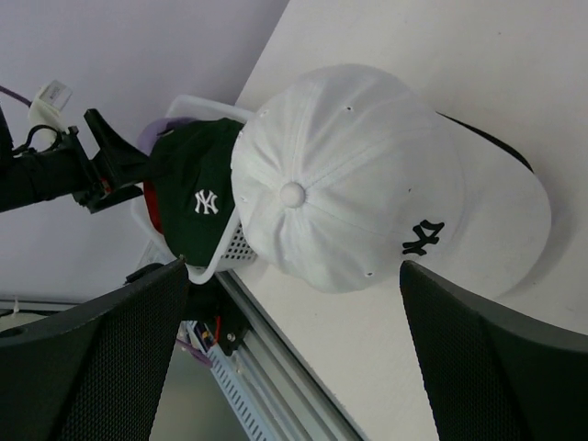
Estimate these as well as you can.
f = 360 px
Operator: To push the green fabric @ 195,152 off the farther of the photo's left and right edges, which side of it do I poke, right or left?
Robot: Left.
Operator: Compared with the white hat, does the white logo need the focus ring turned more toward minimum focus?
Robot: No.
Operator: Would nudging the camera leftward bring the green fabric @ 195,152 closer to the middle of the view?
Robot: Yes.
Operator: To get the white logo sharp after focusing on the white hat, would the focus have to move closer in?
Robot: No.
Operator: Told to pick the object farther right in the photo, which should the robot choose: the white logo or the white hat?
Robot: The white hat.
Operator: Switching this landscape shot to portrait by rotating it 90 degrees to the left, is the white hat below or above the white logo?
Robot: Above.
